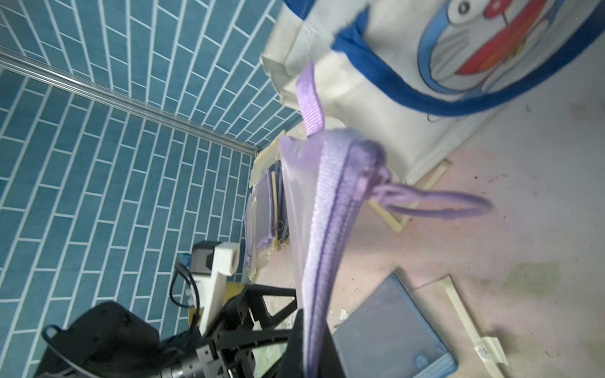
The camera is separated from point [118, 27] by 431 millimeters.
Along the camera's viewing axis, point [534, 222] is 225 millimeters out.
Point [115, 254] has a depth from the camera of 593 millimeters.
From the lens, point [495, 336] is about 230 millimeters away.
Seen from the camera, point [532, 226] lies at a depth of 226 millimeters.
Along the camera's viewing axis, point [272, 68] is 280 millimeters out.
